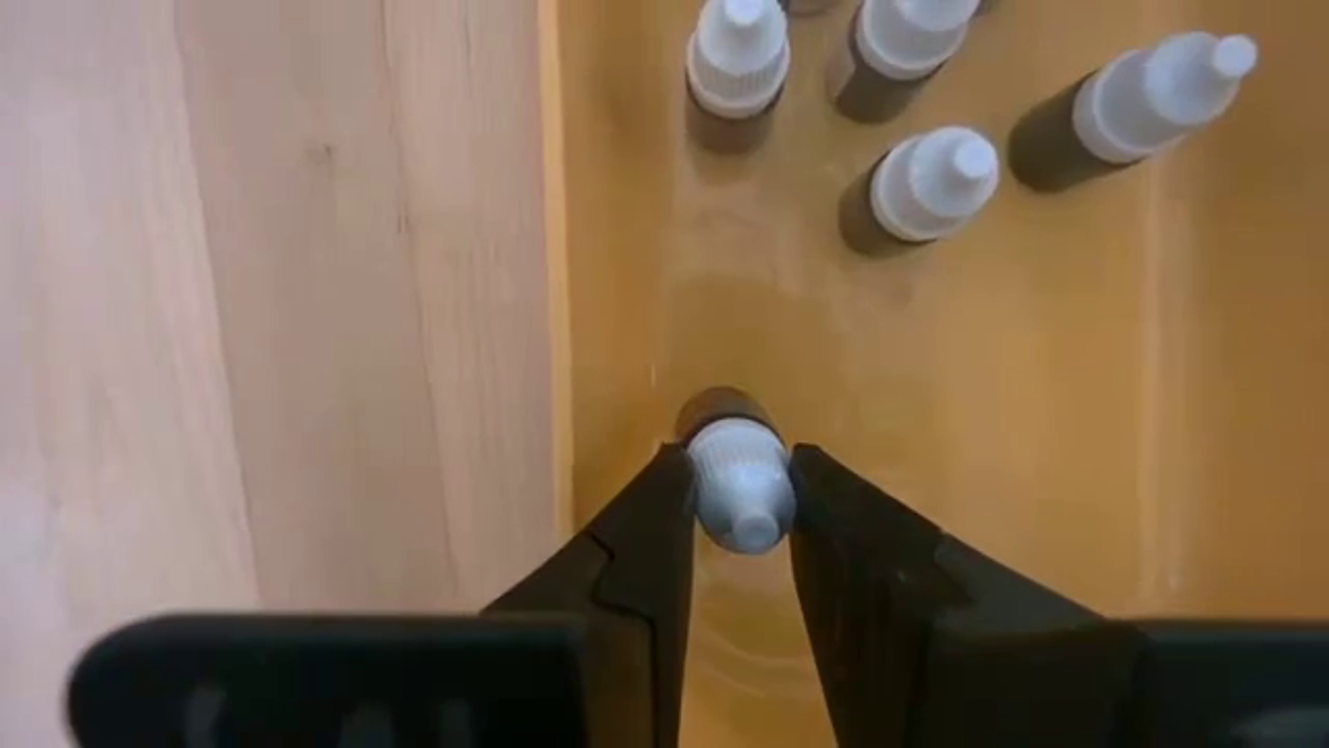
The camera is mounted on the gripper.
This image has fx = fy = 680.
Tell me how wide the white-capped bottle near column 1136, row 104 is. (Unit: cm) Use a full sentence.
Measured across, the white-capped bottle near column 1136, row 104 comes to 1.7 centimeters.
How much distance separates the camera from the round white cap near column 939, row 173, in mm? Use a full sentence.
From the lens, the round white cap near column 939, row 173 is about 105 millimeters away.
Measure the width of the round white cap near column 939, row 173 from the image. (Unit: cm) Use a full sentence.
To grasp the round white cap near column 939, row 173, the gripper must open about 2.1 centimeters.
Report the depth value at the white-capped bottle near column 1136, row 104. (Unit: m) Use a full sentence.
From where the picture was taken, the white-capped bottle near column 1136, row 104 is about 0.108 meters away.
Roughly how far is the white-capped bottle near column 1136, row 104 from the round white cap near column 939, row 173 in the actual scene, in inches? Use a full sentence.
The Euclidean distance from the white-capped bottle near column 1136, row 104 to the round white cap near column 939, row 173 measures 1.4 inches.
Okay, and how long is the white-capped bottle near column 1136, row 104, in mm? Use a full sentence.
The longest measurement of the white-capped bottle near column 1136, row 104 is around 46 millimeters.
